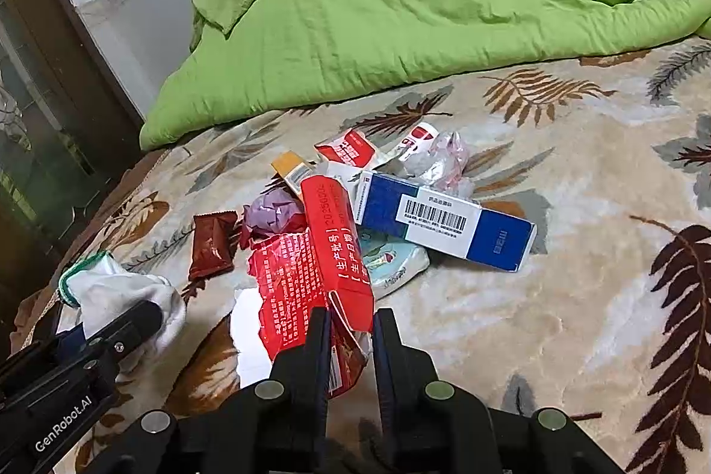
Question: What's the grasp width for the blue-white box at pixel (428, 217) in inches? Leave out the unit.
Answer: 1.3

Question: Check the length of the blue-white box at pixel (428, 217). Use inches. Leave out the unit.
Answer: 4.3

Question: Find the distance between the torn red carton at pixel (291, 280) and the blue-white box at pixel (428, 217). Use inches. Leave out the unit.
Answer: 3.6

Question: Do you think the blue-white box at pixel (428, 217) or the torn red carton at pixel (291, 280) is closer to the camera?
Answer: torn red carton

